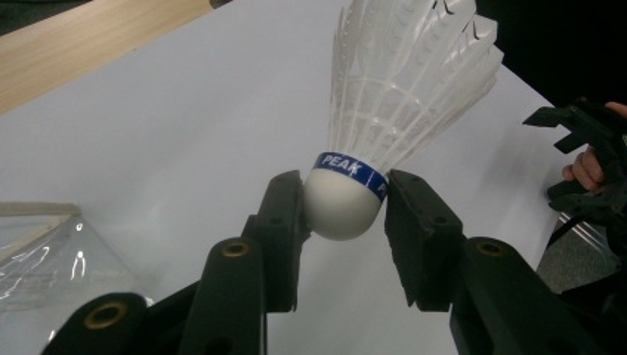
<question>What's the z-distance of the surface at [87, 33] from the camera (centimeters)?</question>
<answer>36.1 cm.</answer>
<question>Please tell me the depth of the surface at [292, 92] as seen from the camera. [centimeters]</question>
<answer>37.6 cm.</answer>
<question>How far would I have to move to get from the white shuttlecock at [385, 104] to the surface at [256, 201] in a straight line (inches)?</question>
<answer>9.4 in.</answer>
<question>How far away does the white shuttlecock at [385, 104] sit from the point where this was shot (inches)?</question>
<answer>3.8 in.</answer>
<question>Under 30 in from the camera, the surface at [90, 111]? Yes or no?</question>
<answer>Yes.</answer>
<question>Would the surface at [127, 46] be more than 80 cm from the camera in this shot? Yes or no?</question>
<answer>No.</answer>
